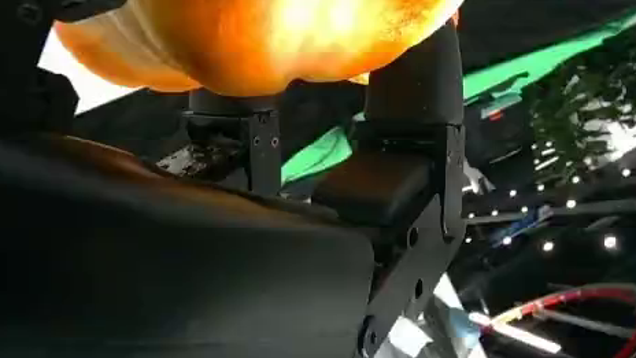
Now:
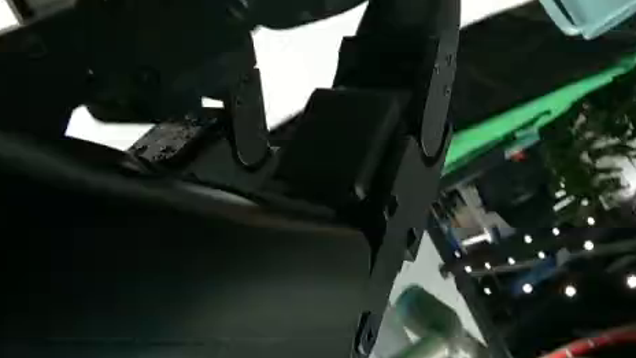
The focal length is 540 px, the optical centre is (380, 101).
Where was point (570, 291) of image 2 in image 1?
[548, 246]
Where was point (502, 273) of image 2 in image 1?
[484, 224]
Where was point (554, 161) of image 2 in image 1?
[542, 120]
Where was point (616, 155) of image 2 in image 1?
[605, 119]
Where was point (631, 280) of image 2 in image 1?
[608, 240]
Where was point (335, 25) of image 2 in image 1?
out of view
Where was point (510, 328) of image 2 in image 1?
[485, 277]
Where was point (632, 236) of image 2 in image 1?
[614, 198]
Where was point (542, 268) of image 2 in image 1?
[523, 222]
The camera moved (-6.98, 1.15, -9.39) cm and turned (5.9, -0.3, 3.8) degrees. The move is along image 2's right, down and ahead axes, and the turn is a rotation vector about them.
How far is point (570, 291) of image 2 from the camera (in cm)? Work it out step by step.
Match in image 1: (548, 246)
Lens distortion: small
Without the rotation = (548, 246) rotated by (-5.9, 0.3, -3.8) degrees = (568, 296)
Disparity in y = 296 - 291 = 5 px, too small to triangulate
Depth: about 519.6 cm
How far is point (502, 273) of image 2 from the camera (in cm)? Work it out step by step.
Match in image 1: (484, 224)
Lens distortion: small
Without the rotation = (484, 224) rotated by (-5.9, 0.3, -3.8) degrees = (500, 277)
Disparity in y = 277 - 273 = 4 px, too small to triangulate
Depth: about 555.1 cm
